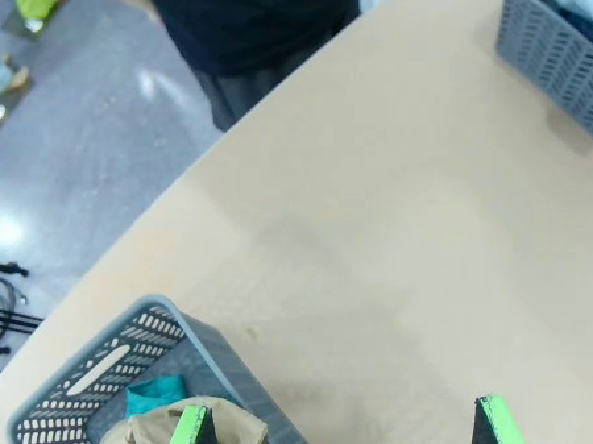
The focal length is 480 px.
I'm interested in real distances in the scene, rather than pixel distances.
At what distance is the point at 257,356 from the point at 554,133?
1.337ft

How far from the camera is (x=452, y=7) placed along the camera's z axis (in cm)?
54.7

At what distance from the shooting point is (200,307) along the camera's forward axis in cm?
49.4

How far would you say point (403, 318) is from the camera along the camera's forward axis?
45.6 centimetres

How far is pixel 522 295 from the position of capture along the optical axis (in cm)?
44.1

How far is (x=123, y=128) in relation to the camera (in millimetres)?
1634

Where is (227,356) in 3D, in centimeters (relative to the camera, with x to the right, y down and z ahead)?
(-6.4, 12.2, 42.1)

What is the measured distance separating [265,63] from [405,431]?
1.729 feet

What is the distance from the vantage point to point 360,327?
0.461 metres

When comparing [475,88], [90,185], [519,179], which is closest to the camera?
[519,179]

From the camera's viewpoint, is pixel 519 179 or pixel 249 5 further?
pixel 249 5

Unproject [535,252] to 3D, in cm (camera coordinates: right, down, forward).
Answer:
(24.6, 2.9, 45.0)

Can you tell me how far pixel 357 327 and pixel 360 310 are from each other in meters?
0.017

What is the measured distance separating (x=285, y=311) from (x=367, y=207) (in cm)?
13.6

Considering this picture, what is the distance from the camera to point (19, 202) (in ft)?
5.389

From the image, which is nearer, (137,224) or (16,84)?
(137,224)

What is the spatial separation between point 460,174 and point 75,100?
1673 millimetres

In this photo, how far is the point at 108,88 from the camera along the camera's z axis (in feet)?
5.576

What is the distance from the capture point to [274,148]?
530 millimetres

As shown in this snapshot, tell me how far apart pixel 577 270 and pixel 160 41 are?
1701mm

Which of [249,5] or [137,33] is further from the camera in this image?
[137,33]

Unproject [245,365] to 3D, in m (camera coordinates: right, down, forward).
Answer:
(-0.053, 0.145, 0.469)

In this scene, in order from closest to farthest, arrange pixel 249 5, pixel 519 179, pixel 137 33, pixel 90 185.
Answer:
pixel 519 179 < pixel 249 5 < pixel 90 185 < pixel 137 33
